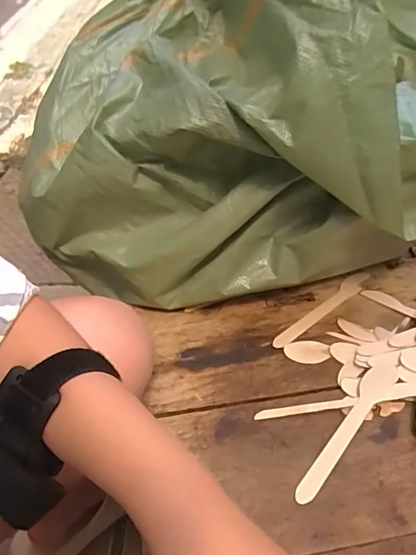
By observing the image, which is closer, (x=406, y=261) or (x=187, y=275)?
(x=187, y=275)

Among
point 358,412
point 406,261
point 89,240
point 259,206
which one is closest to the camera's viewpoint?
point 358,412

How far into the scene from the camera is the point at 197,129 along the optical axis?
1.390ft

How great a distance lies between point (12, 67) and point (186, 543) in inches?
93.63

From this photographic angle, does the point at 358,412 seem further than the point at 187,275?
No

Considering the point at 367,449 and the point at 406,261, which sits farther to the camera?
the point at 406,261

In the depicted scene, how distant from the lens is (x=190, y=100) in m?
0.426

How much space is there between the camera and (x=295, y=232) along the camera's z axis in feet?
1.613

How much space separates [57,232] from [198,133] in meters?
0.193

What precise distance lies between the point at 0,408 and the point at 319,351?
313 mm

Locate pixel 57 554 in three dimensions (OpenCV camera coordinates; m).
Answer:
(-0.208, 0.380, 0.636)

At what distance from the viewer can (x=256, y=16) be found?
432 mm

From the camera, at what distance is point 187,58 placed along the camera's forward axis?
49.2 centimetres

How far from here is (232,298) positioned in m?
0.545

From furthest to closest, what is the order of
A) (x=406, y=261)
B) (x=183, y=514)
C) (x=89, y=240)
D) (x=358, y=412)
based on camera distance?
(x=406, y=261)
(x=89, y=240)
(x=358, y=412)
(x=183, y=514)

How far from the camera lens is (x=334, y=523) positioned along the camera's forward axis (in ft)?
1.165

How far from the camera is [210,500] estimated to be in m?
0.224

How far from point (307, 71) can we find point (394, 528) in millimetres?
354

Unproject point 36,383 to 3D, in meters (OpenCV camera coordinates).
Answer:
(-0.095, 0.059, 0.263)

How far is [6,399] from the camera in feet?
0.870

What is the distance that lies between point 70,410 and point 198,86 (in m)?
0.302

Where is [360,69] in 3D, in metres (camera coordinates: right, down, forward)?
(0.113, -0.154, 0.368)

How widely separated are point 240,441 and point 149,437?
191mm
